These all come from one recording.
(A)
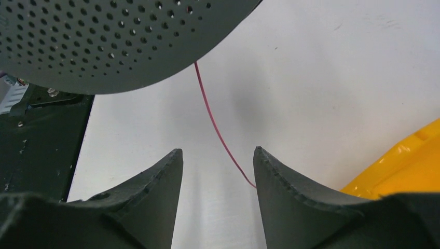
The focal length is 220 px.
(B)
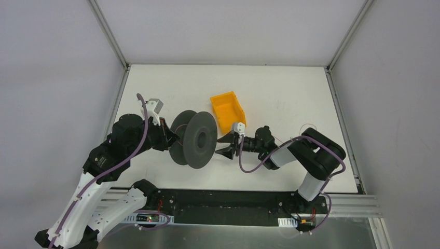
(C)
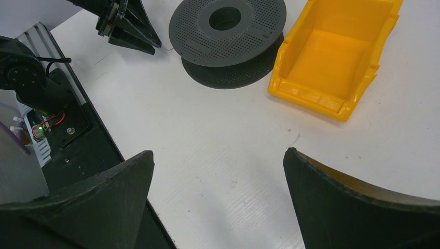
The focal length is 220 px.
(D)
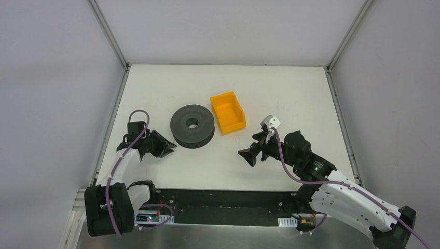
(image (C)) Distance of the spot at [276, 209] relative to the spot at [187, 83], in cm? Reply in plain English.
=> The distance separating the spot at [187, 83] and the spot at [276, 209] is roughly 26.3 cm.
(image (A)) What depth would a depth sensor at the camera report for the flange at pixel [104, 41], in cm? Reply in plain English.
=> Seen from the camera, the flange at pixel [104, 41] lies at a depth of 8.0 cm.
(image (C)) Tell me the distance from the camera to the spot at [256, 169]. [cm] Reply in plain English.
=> The distance from the camera to the spot at [256, 169] is 32.9 cm.
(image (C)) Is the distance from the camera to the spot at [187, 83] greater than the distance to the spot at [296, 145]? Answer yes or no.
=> yes
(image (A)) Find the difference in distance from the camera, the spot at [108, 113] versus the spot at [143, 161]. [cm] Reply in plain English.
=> The depth of the spot at [108, 113] exceeds that of the spot at [143, 161] by 4.4 cm.
